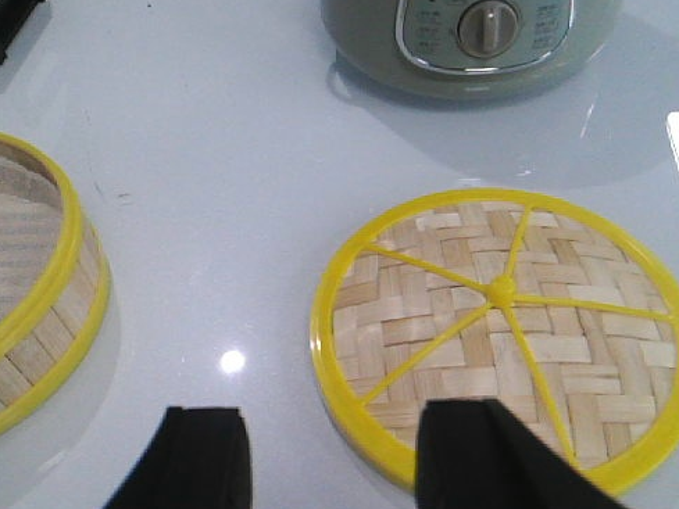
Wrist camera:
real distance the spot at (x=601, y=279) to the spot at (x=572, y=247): 2.9 centimetres
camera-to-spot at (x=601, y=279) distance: 40.7 centimetres
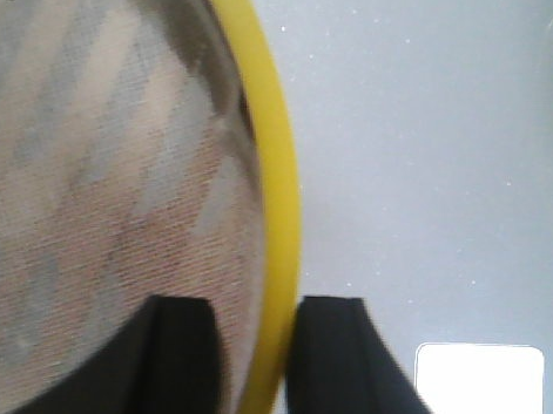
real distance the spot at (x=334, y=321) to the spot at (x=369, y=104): 8.9 centimetres
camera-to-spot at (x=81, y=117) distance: 16.0 centimetres
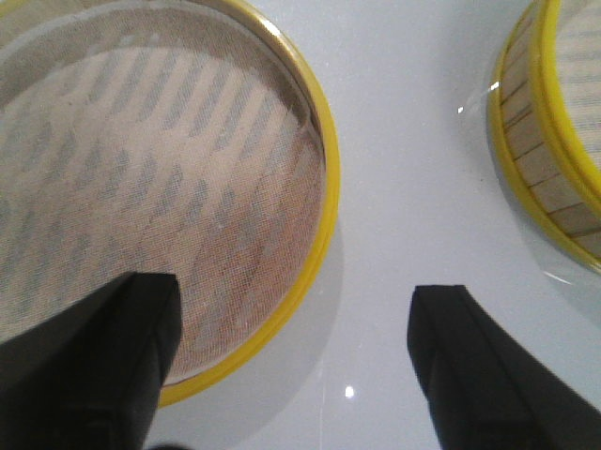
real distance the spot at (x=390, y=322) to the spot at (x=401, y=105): 13.6 centimetres
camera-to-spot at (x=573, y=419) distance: 6.6 centimetres
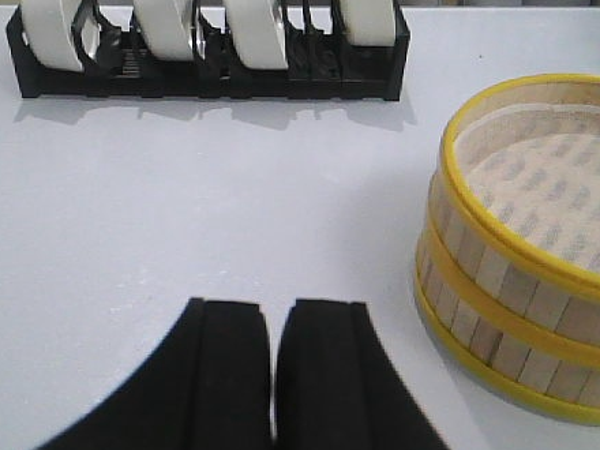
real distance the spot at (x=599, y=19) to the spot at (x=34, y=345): 79.2 centimetres
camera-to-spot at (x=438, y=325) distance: 47.9 centimetres
